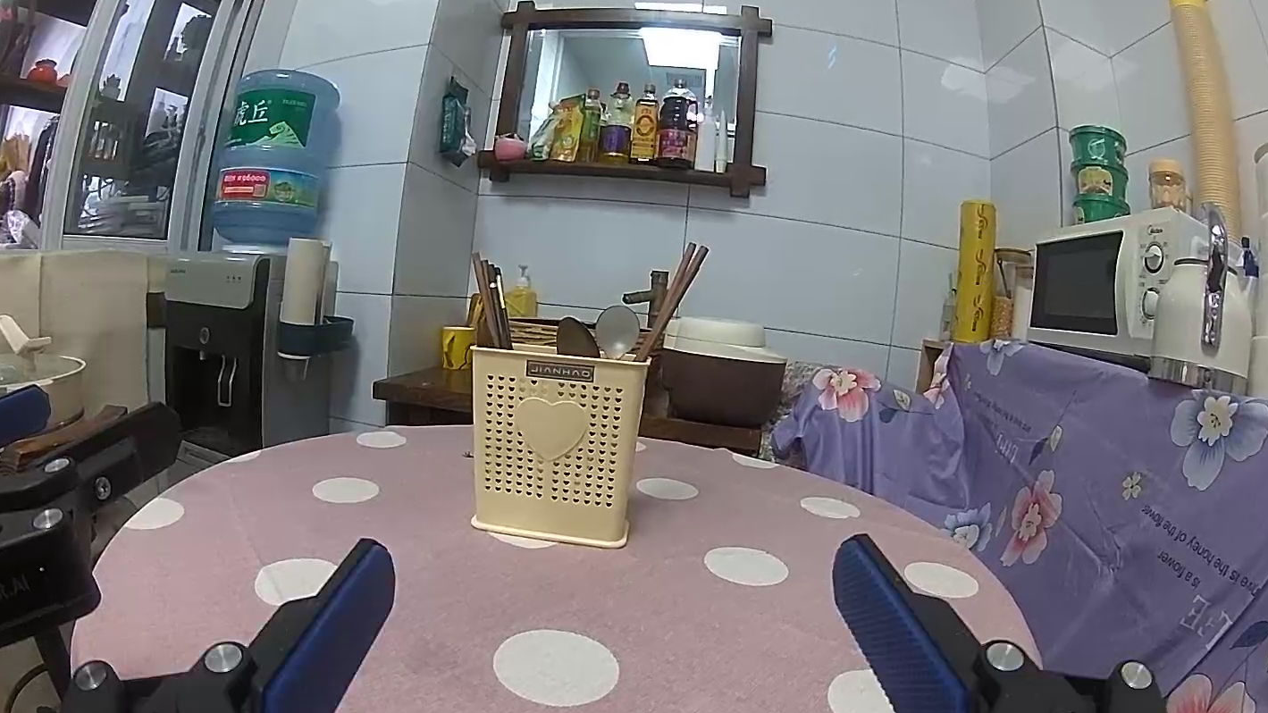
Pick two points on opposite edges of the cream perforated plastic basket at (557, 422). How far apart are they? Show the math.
Physical size ≈ 13.1 cm
Opposite edges: (474, 436), (633, 455)
Apparent size = √((633 − 474)² + (455 − 436)²) = 160 px
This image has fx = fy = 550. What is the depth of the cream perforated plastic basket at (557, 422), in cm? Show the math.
Distance = focal length × physical size ÷ apparent size = 550 × 13.1 ÷ 160 = 45.0 cm
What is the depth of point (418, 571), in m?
0.363
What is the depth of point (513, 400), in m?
0.432
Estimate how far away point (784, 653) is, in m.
0.298
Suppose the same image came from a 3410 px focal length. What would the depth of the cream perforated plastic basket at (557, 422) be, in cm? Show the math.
Distance = focal length × physical size ÷ apparent size = 3410 × 13.1 ÷ 160 = 279.2 cm
